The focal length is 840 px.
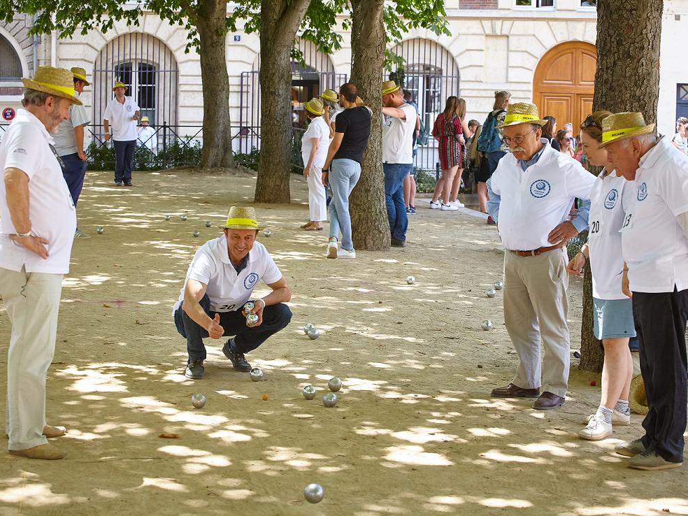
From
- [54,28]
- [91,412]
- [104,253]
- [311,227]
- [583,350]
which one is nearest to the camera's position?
[91,412]

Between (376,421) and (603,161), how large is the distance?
2058mm

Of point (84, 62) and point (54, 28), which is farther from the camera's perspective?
point (84, 62)

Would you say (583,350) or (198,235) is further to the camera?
(198,235)

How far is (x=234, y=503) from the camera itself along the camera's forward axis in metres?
3.96

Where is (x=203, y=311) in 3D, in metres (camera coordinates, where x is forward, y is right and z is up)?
(5.48, -0.91, -0.35)

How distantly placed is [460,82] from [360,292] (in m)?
21.6

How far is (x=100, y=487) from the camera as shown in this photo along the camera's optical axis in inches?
160

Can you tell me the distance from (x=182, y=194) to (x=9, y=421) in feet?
41.7

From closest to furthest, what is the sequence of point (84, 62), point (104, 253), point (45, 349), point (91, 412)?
point (45, 349), point (91, 412), point (104, 253), point (84, 62)

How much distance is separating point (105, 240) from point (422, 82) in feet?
65.0

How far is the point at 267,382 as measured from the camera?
19.4 feet

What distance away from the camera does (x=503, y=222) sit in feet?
18.6

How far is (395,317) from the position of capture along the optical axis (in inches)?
312

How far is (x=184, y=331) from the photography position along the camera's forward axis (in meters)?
5.88

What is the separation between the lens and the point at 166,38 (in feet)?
93.4

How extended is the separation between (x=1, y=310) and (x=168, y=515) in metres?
4.34

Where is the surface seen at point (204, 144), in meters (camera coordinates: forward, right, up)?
(20.53, -3.40, 2.77)

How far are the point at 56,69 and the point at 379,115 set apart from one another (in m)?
7.12

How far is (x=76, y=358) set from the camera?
20.4ft

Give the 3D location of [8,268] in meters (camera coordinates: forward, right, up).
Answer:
(4.22, -1.68, -0.05)

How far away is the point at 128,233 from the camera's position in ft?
39.4

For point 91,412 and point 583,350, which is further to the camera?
point 583,350
